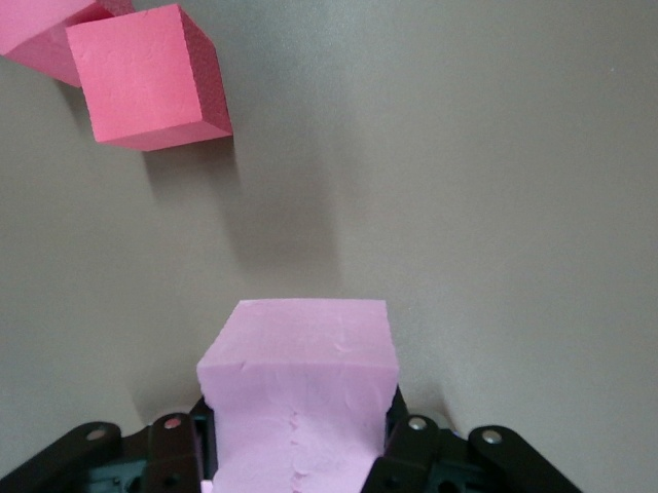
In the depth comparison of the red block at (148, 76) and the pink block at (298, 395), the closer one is the pink block.
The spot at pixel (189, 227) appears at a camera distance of 0.280 meters.
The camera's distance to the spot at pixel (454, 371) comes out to 0.291 meters.
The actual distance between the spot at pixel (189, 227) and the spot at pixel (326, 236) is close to 0.097 meters.
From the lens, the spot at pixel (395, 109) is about 0.263 meters away.
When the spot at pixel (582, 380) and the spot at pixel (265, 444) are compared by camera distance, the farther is the spot at pixel (582, 380).
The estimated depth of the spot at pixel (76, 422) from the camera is 0.309 meters.
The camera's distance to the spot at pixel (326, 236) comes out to 0.278 meters.
